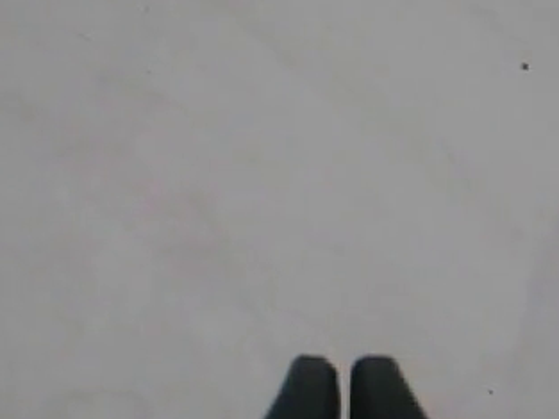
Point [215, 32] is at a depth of 35 cm.
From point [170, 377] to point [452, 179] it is 14 cm.
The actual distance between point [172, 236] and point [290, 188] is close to 5 cm.
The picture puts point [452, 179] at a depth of 37 cm.
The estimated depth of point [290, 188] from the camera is 35 cm.
